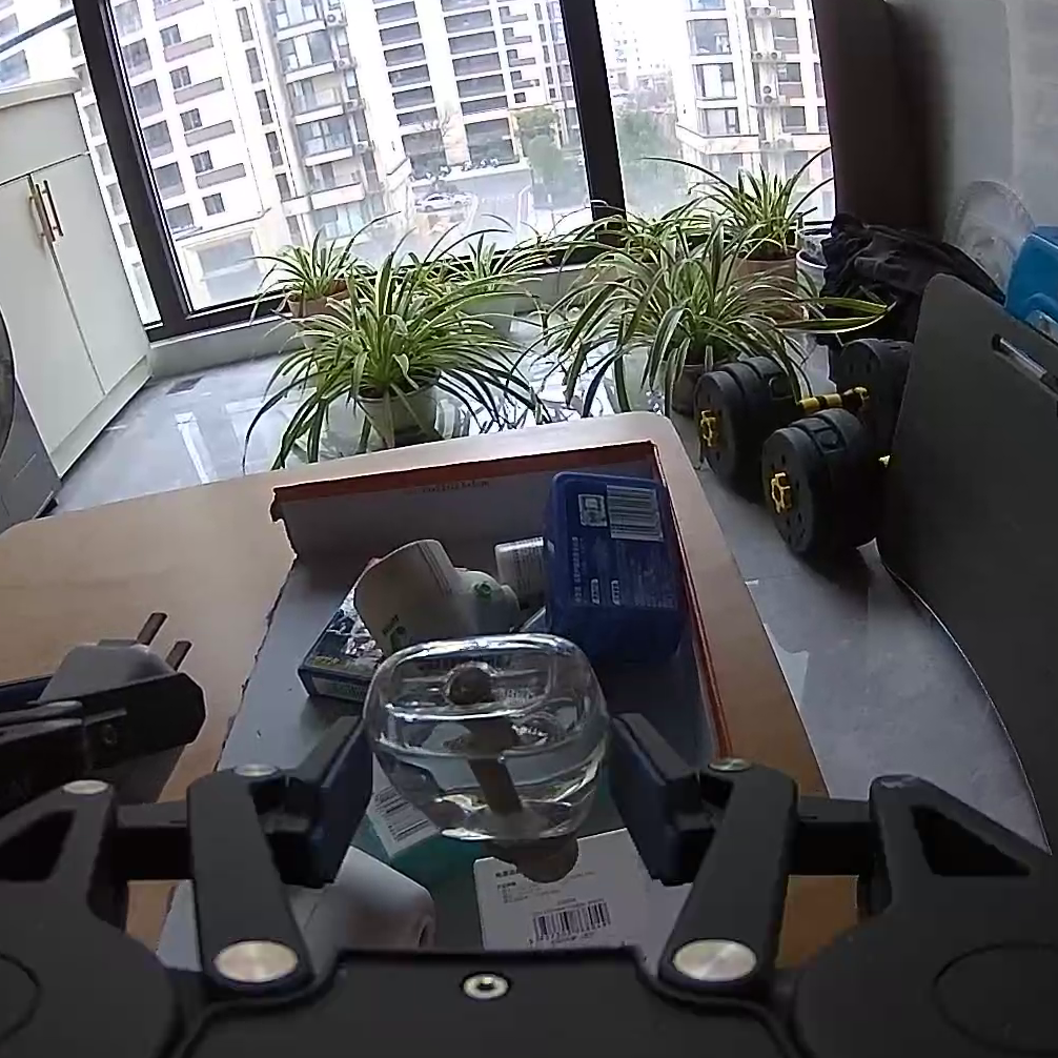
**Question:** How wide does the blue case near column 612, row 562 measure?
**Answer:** 6.0 cm.

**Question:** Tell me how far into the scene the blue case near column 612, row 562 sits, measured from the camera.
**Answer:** 34.7 cm.

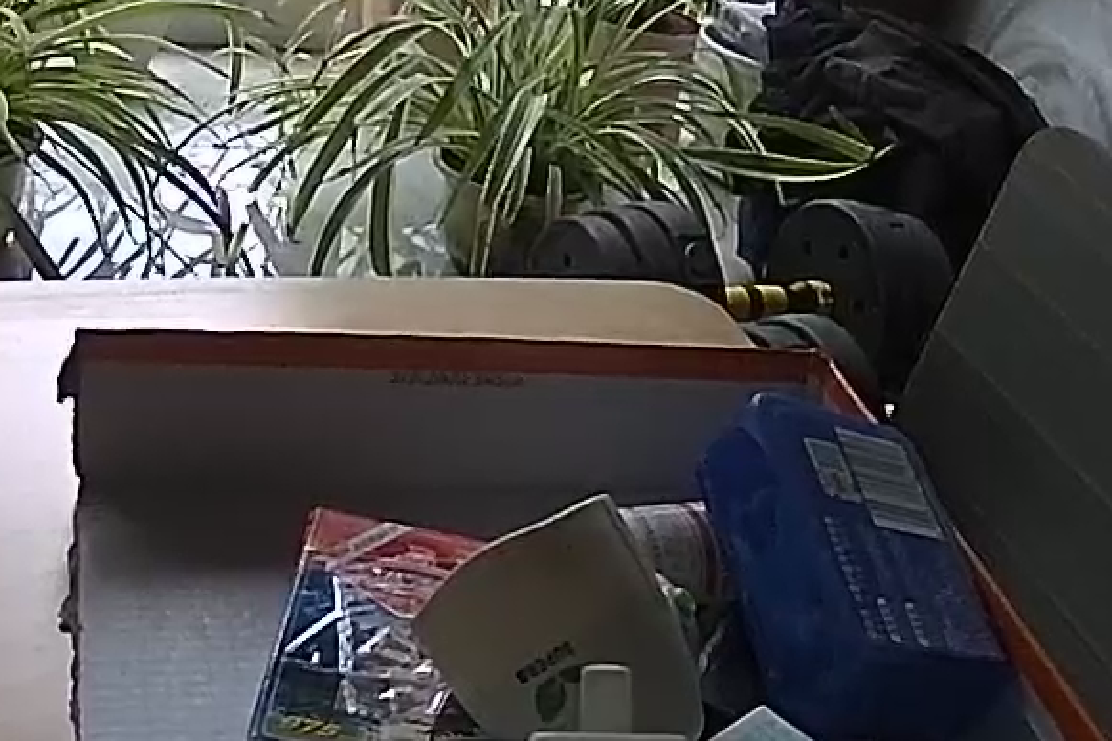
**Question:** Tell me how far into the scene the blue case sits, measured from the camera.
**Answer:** 33.0 cm.

